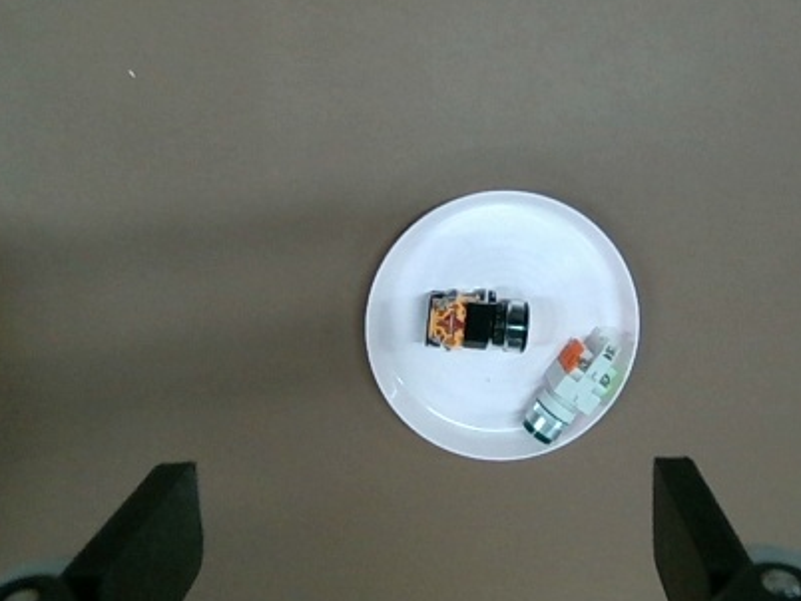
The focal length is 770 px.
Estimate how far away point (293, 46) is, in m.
0.511
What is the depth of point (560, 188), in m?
0.529
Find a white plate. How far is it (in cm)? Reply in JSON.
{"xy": [523, 245], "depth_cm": 52.6}
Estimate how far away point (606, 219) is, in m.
0.533
